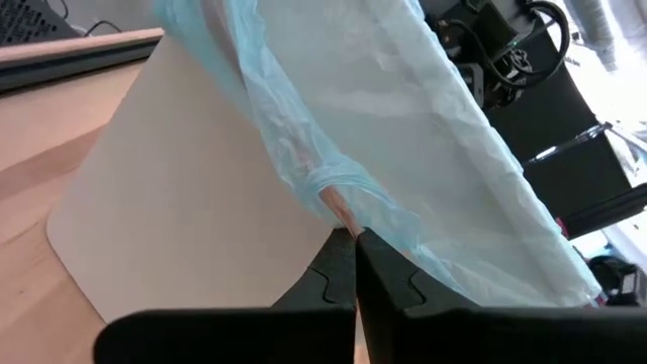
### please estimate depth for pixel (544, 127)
2.102 m

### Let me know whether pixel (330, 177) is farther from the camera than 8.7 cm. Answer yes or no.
yes

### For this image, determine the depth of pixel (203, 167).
0.169 m

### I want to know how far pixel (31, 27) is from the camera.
0.595 m

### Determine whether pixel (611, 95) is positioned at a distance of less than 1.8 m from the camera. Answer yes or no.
no

